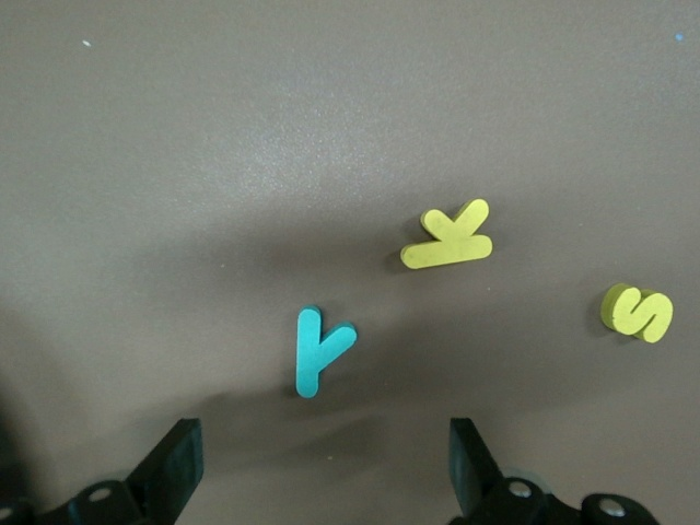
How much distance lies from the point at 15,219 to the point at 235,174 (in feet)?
0.274

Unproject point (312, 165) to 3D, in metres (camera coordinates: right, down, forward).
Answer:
(-0.015, -0.038, 0.158)

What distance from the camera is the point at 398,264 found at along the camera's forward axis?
16.5cm

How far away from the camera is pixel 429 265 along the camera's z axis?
159 millimetres

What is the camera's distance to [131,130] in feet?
0.504

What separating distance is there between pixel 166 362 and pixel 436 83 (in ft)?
0.487

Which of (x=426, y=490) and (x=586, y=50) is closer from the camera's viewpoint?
(x=586, y=50)

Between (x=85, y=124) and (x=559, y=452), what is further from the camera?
(x=559, y=452)

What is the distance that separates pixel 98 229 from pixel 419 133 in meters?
0.125

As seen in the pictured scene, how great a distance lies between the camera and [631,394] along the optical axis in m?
0.177

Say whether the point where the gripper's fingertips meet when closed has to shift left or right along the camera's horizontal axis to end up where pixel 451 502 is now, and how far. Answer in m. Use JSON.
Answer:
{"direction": "right", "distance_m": 0.052}

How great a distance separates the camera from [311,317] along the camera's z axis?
159mm

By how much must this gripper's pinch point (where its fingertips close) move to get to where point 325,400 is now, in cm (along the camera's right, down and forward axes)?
(-0.1, -0.8, 0.7)

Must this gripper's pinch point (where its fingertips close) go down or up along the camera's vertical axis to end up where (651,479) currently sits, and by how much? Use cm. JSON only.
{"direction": "down", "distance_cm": 3.0}

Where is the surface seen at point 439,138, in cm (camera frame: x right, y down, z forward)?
(3.2, -4.8, 15.9)

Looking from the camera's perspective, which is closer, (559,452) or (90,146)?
(90,146)

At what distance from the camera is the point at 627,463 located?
0.593 feet

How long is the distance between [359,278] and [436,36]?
0.093 m

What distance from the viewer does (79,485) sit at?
171 millimetres

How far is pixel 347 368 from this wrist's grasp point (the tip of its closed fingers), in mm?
24

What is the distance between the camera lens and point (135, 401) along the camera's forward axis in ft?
0.550

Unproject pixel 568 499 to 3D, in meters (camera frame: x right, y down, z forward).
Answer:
(0.093, 0.100, 0.182)

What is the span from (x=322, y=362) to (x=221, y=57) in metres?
0.118

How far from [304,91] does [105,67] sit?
71 mm

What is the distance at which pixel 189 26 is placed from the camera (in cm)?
14.9
